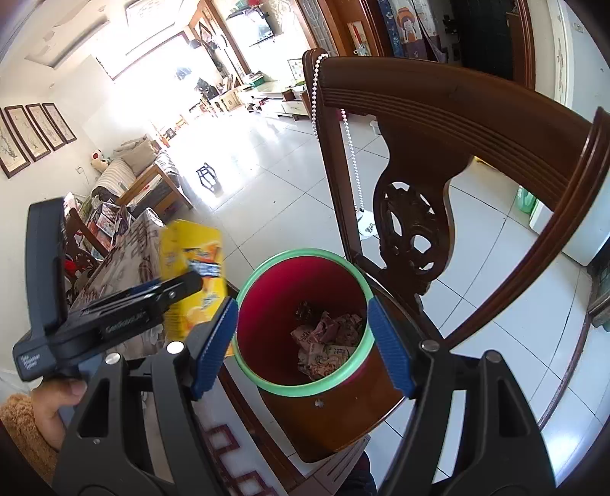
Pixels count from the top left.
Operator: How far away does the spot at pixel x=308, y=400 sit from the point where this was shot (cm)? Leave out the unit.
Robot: 46.0
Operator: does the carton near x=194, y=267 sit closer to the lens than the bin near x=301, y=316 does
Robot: Yes.
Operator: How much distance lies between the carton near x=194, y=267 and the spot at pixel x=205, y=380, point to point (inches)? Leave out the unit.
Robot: 5.6
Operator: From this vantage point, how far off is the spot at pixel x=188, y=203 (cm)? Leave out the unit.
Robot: 210.8
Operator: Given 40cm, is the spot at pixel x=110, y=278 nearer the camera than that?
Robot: No.
